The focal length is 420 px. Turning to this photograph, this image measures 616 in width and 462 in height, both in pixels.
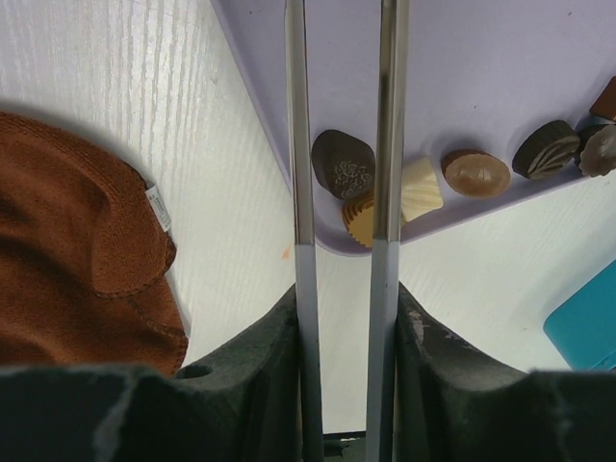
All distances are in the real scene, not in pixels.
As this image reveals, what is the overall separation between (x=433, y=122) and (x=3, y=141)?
184 millimetres

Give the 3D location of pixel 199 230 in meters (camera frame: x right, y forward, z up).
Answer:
(-0.056, 0.226, 0.000)

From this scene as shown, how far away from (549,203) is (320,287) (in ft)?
0.51

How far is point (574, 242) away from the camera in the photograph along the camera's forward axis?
0.28 meters

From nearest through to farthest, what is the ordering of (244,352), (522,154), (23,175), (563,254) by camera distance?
(244,352)
(23,175)
(522,154)
(563,254)

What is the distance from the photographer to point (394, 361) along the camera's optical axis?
98 mm

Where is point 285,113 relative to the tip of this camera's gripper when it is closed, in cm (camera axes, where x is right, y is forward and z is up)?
(-2.5, 4.3, 7.3)

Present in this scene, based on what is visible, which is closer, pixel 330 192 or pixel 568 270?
pixel 330 192

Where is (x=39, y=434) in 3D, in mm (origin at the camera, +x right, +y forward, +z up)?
(-20, 34, -15)

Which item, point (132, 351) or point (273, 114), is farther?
point (132, 351)

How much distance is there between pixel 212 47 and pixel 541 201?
209 millimetres

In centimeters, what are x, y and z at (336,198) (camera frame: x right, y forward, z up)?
(1.6, 22.1, 1.7)

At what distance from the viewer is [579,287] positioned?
0.31m

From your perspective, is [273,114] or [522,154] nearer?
[273,114]

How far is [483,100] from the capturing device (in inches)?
7.90

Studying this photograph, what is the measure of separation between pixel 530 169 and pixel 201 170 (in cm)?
17.1

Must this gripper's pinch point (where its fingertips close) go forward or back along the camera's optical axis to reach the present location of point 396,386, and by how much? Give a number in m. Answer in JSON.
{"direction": "back", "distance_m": 0.054}

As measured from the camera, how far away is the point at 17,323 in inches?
8.18

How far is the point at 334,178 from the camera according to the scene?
19.7cm

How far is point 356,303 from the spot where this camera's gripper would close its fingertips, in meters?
0.13

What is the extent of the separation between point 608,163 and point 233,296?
8.99 inches

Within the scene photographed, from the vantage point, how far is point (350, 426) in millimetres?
376

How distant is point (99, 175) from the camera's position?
18.1 centimetres

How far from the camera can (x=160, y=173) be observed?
0.20 m

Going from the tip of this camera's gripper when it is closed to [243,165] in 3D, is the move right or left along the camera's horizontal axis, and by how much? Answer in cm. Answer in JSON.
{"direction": "left", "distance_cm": 4.6}

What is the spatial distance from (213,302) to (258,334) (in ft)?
0.56

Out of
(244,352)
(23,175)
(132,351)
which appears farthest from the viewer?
(132,351)
